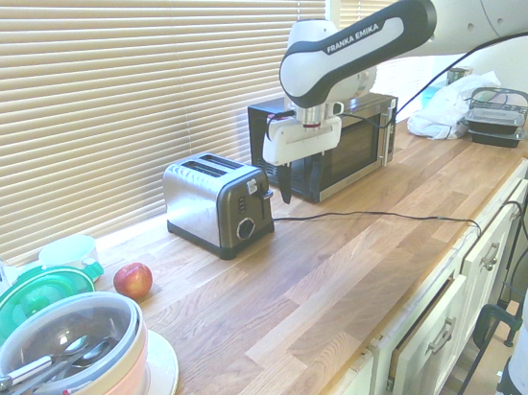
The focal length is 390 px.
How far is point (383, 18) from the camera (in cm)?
49.3
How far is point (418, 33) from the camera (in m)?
0.477
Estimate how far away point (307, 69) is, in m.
0.572
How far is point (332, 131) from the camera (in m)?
0.827
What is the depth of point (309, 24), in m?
0.666
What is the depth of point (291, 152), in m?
0.752
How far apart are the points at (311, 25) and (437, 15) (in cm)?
25.7
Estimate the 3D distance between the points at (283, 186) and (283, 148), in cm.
9.6
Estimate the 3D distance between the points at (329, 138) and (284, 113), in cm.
14.2
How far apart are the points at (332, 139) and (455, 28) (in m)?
0.392
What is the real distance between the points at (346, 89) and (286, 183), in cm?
23.9
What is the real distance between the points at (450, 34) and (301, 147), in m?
0.360
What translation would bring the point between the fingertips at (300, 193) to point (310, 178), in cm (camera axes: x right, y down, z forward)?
2.3, -3.2, 2.3
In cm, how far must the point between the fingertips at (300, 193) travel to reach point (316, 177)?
5.0
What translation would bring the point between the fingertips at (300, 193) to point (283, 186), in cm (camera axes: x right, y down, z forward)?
-3.2, -1.3, -5.0
